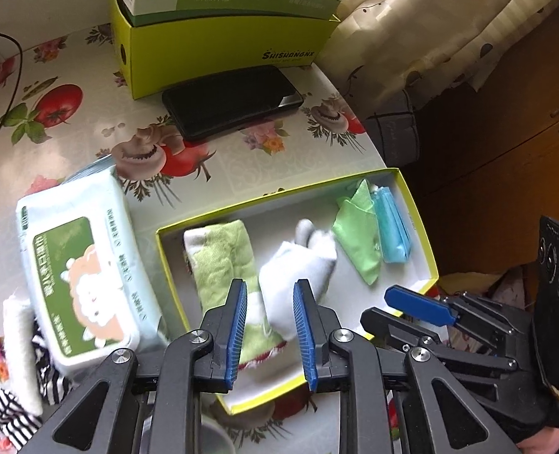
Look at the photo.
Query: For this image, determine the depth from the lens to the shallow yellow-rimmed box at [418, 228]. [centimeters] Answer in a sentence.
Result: Measured from the camera, the shallow yellow-rimmed box at [418, 228] is 29.2cm away.
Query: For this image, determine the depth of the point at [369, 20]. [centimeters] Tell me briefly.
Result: Measured from the camera, the point at [369, 20] is 27.2cm away.
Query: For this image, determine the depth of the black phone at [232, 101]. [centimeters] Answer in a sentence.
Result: Measured from the camera, the black phone at [232, 101] is 26.0cm away.
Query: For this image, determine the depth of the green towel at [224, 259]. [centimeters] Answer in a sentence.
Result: Measured from the camera, the green towel at [224, 259] is 17.7cm away.
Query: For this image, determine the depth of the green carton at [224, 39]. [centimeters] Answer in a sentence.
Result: Measured from the camera, the green carton at [224, 39] is 21.5cm away.
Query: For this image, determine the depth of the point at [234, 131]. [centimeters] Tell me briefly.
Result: Measured from the camera, the point at [234, 131] is 26.1cm away.
